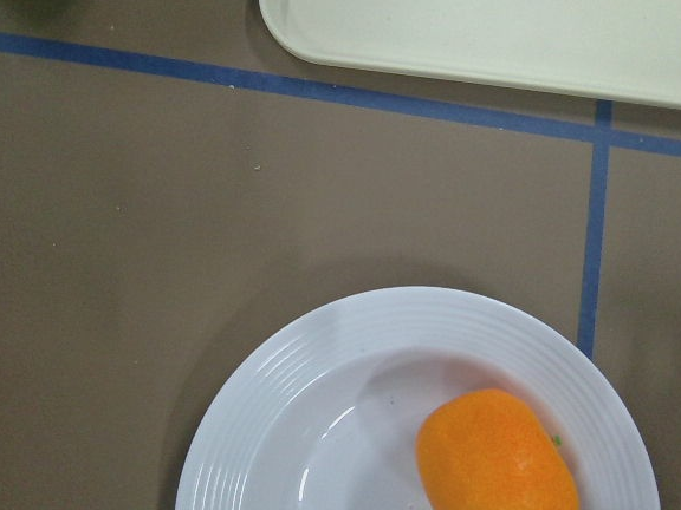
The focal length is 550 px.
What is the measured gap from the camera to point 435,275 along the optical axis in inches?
11.82

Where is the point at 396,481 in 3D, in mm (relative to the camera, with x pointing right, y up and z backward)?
(29, -117, -281)

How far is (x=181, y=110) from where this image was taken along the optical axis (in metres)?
0.295

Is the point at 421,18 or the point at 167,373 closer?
the point at 167,373

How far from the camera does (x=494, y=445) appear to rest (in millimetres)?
244

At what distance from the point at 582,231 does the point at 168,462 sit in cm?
25.6

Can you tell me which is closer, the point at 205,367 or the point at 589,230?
the point at 205,367

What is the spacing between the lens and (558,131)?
0.312 m

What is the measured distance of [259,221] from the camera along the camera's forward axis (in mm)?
294

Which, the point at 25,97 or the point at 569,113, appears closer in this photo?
the point at 25,97

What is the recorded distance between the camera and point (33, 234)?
11.16 inches

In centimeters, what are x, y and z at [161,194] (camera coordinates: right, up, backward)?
(-9.4, 3.2, -29.1)

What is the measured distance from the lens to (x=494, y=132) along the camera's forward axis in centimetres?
30.9

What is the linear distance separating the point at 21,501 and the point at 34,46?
23.2 centimetres

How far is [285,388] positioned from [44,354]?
0.417ft

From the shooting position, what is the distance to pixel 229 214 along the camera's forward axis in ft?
0.961

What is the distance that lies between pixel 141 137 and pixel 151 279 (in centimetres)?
7.5

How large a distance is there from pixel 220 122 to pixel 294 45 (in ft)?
0.184

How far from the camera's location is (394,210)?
301mm

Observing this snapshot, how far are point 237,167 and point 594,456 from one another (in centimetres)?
23.7

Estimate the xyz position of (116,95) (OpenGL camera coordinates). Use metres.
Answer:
(-0.117, 0.084, -0.292)
